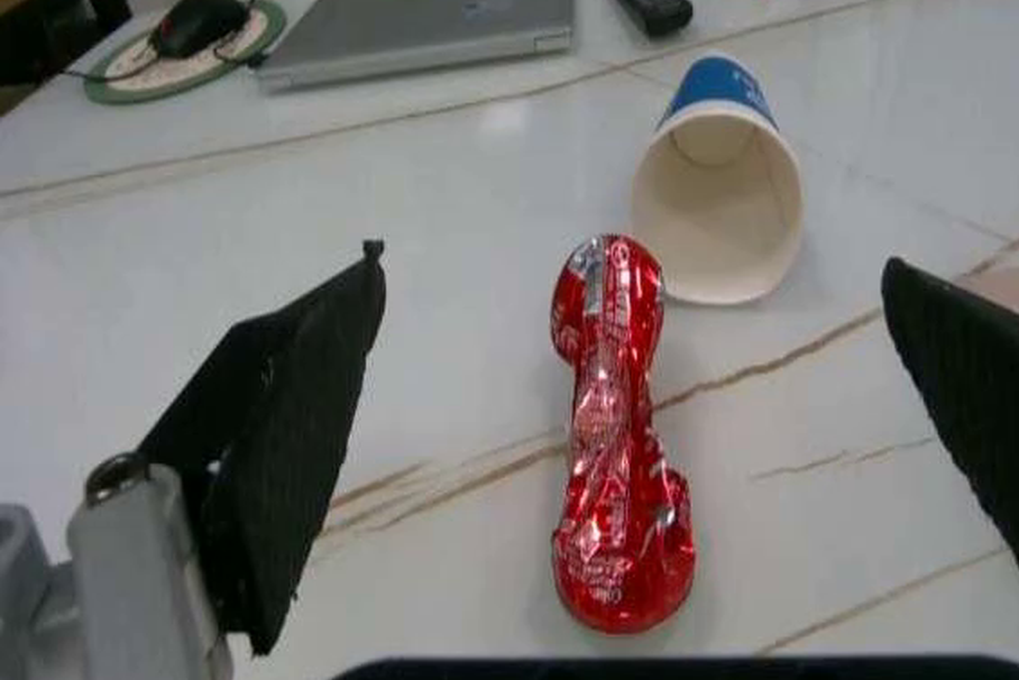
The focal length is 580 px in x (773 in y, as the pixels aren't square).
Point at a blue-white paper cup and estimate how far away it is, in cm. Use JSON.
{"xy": [715, 181], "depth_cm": 37.3}
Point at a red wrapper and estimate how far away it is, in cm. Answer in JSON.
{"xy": [623, 540], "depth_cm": 20.2}
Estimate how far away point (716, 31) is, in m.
0.526
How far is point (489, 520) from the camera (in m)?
0.254
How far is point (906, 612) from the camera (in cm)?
21.1
